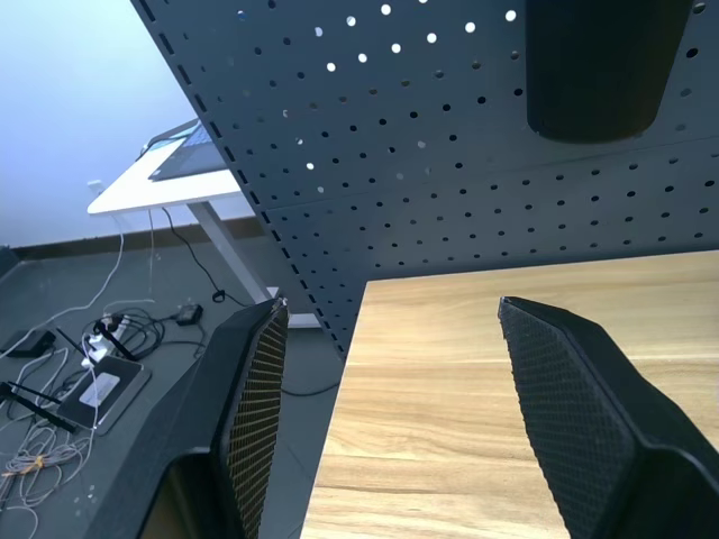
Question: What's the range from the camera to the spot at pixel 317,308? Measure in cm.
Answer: 50.0 cm.

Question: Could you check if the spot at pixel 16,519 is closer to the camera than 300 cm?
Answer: Yes.

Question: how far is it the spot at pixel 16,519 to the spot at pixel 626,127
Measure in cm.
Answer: 165.8 cm.

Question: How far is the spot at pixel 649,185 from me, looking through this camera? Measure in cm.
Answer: 31.5 cm.

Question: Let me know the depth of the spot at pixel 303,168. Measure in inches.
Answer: 14.6 in.

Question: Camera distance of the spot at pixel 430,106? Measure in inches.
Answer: 12.1 in.

